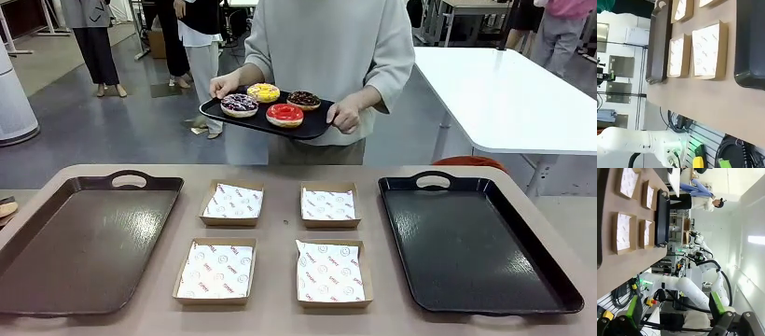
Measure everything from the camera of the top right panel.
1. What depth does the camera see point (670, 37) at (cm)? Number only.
90.7
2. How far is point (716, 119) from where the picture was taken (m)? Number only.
0.535
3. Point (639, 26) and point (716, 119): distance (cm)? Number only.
416.0
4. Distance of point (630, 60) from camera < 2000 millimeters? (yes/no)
No.
